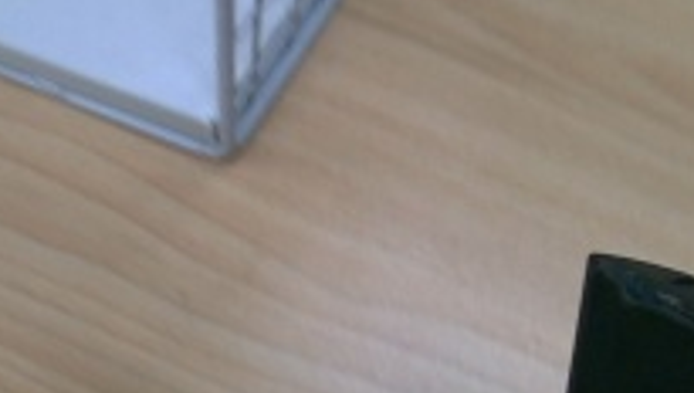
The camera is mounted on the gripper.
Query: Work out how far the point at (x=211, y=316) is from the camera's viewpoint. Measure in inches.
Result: That's 7.1 in.
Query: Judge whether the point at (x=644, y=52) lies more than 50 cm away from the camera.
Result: no
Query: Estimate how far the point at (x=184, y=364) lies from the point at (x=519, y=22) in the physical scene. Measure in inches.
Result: Roughly 6.2 in in a straight line.
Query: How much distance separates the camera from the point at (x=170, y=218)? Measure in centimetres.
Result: I'd estimate 19.5 cm.
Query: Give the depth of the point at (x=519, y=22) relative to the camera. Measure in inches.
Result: It's about 10.1 in away.
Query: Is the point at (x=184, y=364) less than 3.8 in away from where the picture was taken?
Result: no
